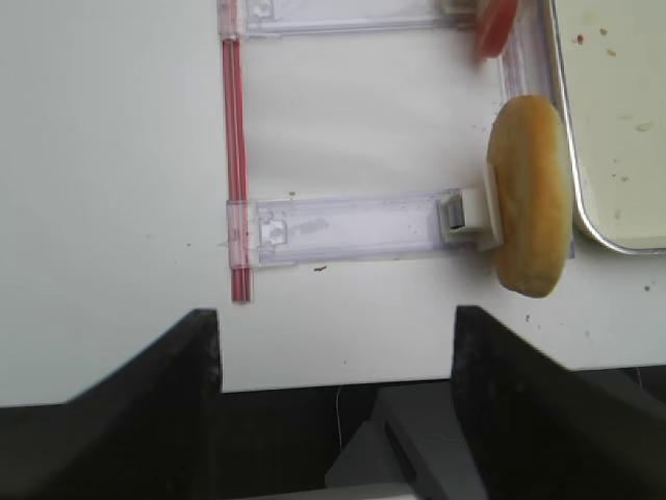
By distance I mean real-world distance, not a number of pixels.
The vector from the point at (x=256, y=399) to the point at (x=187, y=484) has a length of 7.5 inches.
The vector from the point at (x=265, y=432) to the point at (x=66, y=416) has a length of 9.3 inches.
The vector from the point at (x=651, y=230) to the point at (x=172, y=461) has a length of 11.7 inches.
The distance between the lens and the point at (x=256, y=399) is 11.1 inches.
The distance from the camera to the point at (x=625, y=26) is 12.3 inches.
